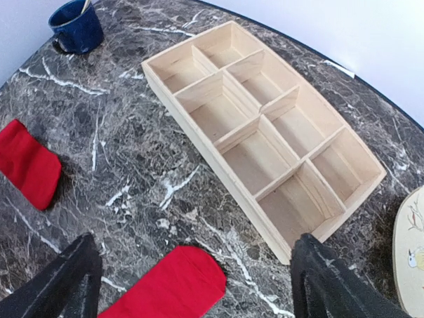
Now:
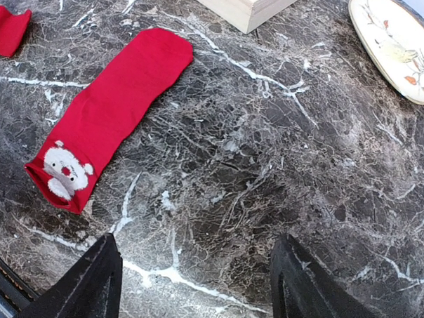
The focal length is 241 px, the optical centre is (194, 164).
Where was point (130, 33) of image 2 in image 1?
[166, 241]
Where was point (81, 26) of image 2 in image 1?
[115, 209]
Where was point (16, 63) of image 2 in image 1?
[48, 222]
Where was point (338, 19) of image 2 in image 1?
[381, 225]
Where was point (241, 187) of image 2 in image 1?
out of view
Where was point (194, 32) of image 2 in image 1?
[231, 256]
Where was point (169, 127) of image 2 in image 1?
out of view
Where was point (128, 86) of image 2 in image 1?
[161, 308]
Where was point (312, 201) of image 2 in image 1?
out of view
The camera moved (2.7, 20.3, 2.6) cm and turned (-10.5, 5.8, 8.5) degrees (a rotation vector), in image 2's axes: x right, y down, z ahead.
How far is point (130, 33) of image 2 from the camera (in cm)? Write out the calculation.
In image 1: (166, 241)
Lens distortion: too large to triangulate
Estimated depth ≈ 25.3 cm
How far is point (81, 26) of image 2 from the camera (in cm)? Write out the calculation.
In image 1: (115, 209)
Lens distortion: too large to triangulate
Estimated depth ≈ 25.9 cm
